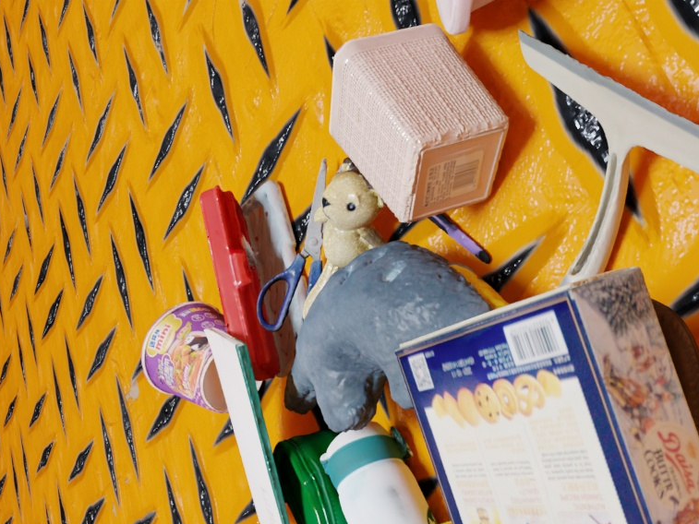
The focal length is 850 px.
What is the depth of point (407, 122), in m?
0.569
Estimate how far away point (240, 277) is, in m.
0.813
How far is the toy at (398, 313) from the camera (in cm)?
65.1
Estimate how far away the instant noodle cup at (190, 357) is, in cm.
91.4
